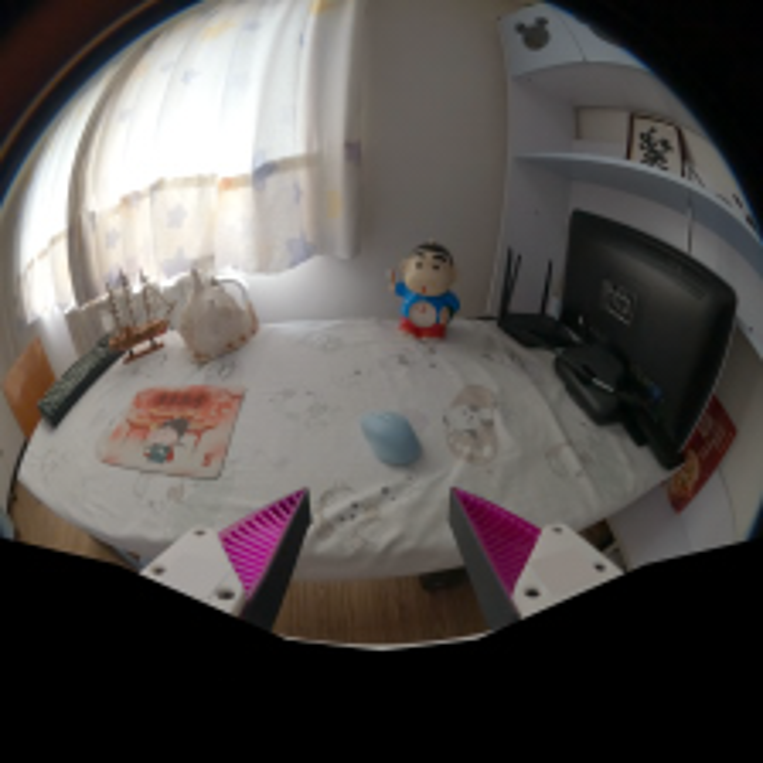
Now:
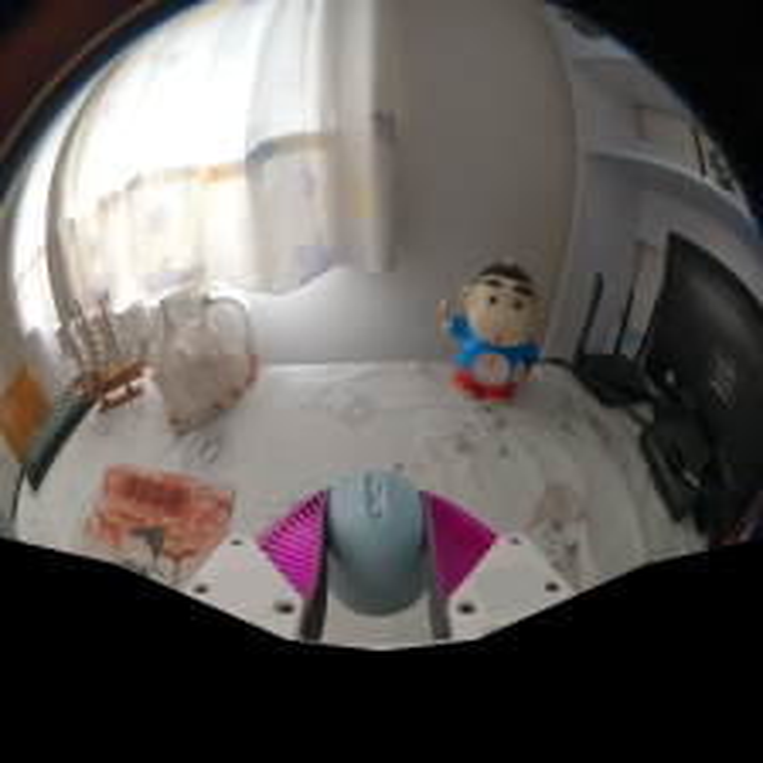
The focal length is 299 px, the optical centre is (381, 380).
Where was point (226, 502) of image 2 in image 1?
[239, 395]
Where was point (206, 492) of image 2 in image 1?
[223, 392]
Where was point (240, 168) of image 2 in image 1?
[247, 180]
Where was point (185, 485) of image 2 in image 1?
[207, 390]
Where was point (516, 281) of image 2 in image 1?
[435, 252]
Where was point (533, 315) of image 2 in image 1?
[449, 274]
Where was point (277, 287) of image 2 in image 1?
[273, 268]
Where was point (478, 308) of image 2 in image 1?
[410, 271]
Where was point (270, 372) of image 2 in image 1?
[267, 327]
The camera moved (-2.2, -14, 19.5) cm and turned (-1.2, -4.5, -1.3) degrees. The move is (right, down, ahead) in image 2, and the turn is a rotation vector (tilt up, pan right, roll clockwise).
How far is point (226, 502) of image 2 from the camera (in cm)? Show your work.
Same point in image 1: (239, 395)
Lens distortion: too large to triangulate
Depth ≈ 30.9 cm
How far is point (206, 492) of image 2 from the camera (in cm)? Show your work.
Same point in image 1: (223, 392)
Lens distortion: too large to triangulate
Depth ≈ 31.5 cm
